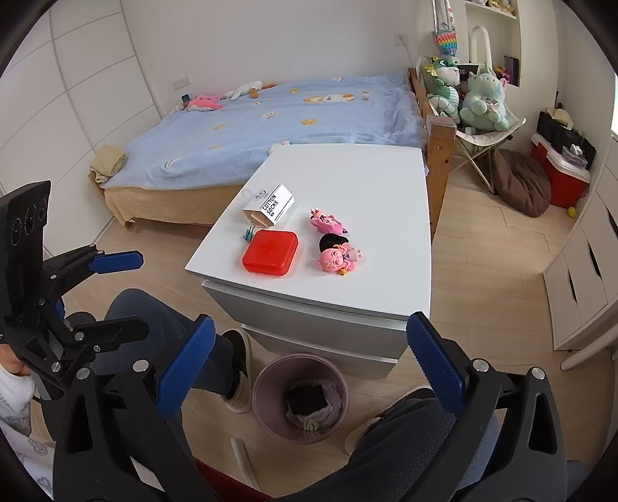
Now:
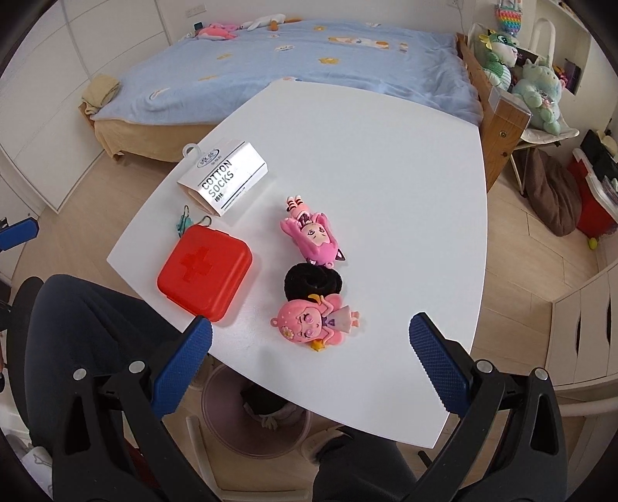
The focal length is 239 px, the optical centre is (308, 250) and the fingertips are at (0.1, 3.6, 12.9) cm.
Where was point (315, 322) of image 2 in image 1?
[339, 255]
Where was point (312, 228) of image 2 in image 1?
[328, 219]
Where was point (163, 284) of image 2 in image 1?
[248, 262]
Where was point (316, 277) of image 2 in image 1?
[334, 239]
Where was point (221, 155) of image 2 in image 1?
[268, 193]
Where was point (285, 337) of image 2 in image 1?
[324, 270]
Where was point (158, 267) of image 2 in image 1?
[237, 258]
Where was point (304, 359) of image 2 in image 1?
[336, 281]
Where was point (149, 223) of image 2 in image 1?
[219, 240]
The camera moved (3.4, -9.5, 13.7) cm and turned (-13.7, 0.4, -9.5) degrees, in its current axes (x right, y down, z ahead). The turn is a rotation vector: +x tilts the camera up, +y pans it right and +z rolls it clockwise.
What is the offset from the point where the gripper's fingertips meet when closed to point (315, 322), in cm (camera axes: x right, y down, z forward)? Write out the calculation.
In image 1: (339, 255)
Lens distortion: small
Corrected for the turn = (339, 255) rotated by (13.7, -0.4, 9.5) degrees = (341, 202)
Disparity in y = 202 - 322 = -120 px
Pixels from centre = 202 - 250 = -48 px
Depth = (focal length × move down - pixels from centre × move ahead) / disparity = (239 × (-9.5) - (-48) × 13.7) / (-120) = (-2270.5 - (-657.6)) / (-120) = -1612.9 / (-120) = 13.4 cm
Right of the camera ≈ 0.4 cm
Down from the camera ≈ 4.2 cm
From the fingertips = (right, down, depth) - fingertips = (0.4, 4.2, 13.4) - (0.1, 3.6, 12.9) = (0.3, 0.6, 0.5) cm
Between the fingers? yes
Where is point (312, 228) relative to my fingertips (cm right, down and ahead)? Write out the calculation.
In image 1: (328, 219)
Lens distortion: small
Corrected for the turn = (328, 219) rotated by (13.7, -0.4, 9.5) degrees = (338, 162)
Disparity in y = 162 - 228 = -66 px
Pixels from centre = 162 - 250 = -88 px
Depth = (focal length × move down - pixels from centre × move ahead) / disparity = (239 × (-9.5) - (-88) × 13.7) / (-66) = (-2270.5 - (-1205.6)) / (-66) = -1064.9 / (-66) = 16.1 cm
Right of the camera = (x - centre x) × depth / focal length = (312 - 308) × 16.1 / 239 = 0.3 cm
Down from the camera = (y - centre y) × depth / focal length = (228 - 250) × 16.1 / 239 = -1.5 cm
From the fingertips = (right, down, depth) - fingertips = (0.3, -1.5, 16.1) - (0.1, 3.6, 12.9) = (0.2, -5.1, 3.2) cm
Between the fingers? no
